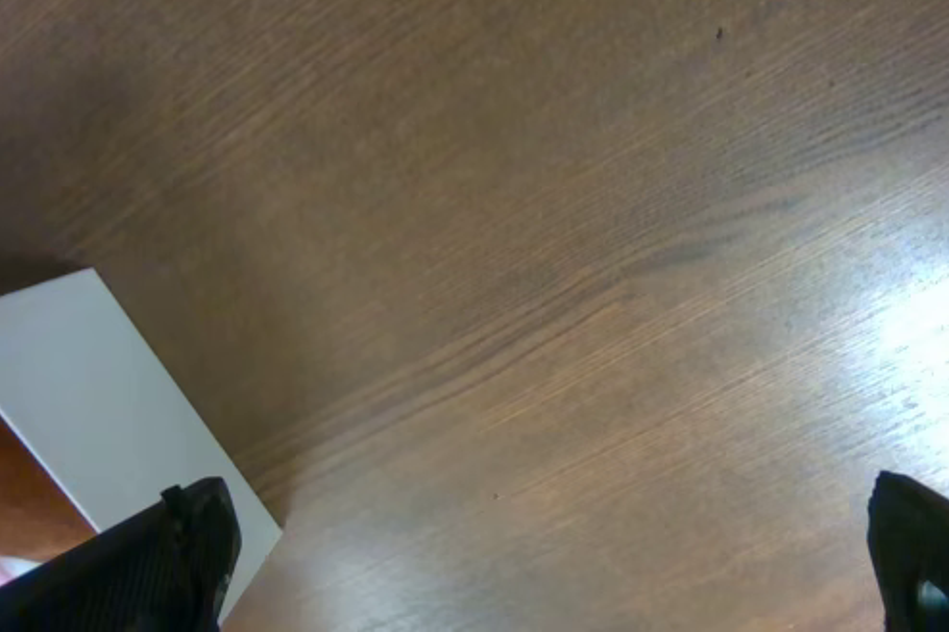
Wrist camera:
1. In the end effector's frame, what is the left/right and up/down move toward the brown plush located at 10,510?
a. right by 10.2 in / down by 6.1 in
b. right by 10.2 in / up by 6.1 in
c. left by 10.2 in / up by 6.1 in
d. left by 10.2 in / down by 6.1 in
d.
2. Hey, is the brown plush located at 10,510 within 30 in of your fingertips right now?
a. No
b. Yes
b.
